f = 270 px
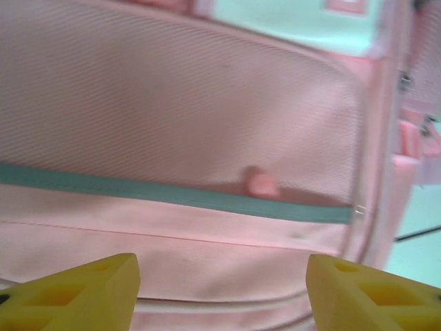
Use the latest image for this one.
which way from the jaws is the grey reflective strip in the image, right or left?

Left.

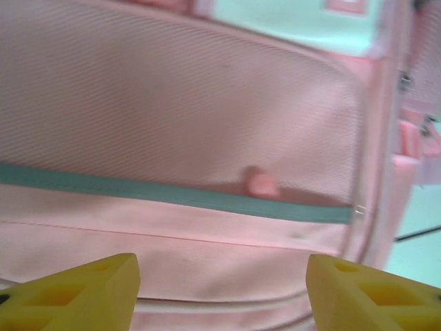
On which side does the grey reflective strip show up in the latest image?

Left.

